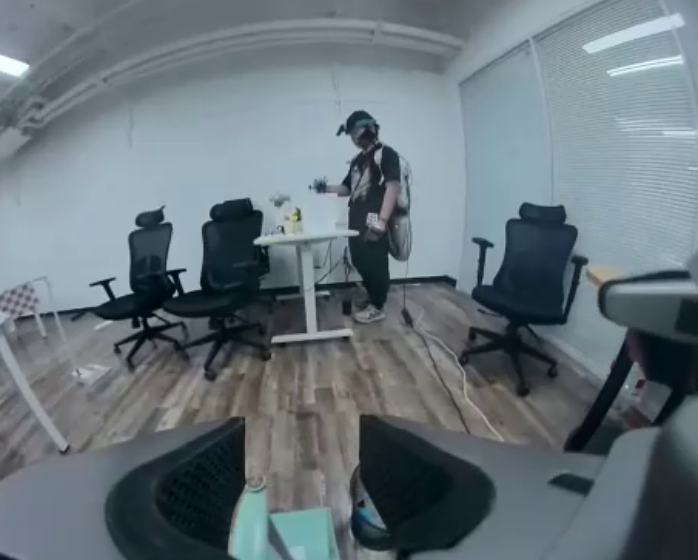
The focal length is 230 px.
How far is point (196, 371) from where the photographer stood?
46.79 inches

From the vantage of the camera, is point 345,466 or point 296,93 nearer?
point 345,466

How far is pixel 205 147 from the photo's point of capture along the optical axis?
2052mm

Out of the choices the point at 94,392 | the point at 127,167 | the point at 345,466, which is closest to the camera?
the point at 345,466

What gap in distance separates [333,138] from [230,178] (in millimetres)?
1183

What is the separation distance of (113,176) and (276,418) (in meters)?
3.196

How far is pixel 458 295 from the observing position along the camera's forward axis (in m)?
2.563

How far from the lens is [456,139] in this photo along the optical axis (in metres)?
2.520

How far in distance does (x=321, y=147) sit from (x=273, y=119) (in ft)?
1.951

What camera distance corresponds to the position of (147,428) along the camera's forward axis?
715 millimetres

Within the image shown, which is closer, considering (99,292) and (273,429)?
(273,429)

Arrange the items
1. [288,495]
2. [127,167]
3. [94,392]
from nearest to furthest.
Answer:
[288,495] < [94,392] < [127,167]

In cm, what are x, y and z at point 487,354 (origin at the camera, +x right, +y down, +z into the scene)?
(96.4, 47.9, 147.8)

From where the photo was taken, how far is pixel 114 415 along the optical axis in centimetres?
71.8

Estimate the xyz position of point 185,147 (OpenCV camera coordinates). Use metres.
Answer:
(-1.692, -1.516, 1.988)

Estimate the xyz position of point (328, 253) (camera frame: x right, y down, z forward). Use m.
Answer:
(-0.223, -0.301, 2.646)

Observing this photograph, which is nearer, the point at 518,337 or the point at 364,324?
the point at 518,337

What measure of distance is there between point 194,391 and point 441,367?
146.0cm

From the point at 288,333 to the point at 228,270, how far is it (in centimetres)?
66.7

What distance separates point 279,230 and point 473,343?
5.336 ft

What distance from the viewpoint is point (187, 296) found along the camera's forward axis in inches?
49.57

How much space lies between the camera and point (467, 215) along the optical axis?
101.76 inches

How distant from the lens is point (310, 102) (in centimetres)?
220.4
